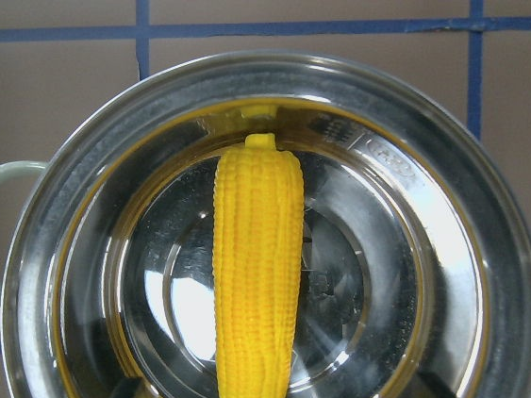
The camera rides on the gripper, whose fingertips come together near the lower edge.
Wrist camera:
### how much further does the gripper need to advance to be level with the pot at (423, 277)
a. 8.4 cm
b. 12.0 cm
a

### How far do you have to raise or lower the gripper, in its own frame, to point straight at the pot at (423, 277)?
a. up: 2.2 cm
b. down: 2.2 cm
a

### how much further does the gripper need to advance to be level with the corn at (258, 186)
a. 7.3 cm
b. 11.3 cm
a

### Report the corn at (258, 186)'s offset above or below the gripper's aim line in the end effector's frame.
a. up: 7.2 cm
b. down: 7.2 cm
a

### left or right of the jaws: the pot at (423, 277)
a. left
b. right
b

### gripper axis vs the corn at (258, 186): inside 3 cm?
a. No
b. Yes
a

